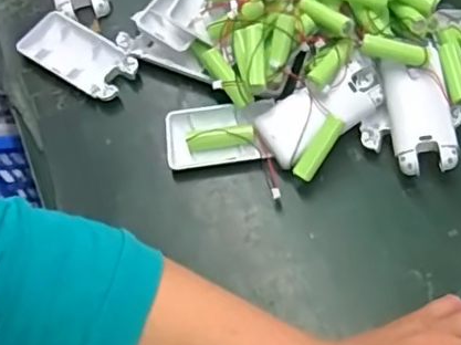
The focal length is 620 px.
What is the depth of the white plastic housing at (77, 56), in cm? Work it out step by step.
Edges: (38, 22), (132, 79)
Physical size ≈ 8.8 cm
Size in the image = √((132 − 38)² + (79 − 22)²) = 110 px
Distance from the camera = focal length × physical size ÷ size in the image = 620 × 8.8 ÷ 110 = 49.6 cm
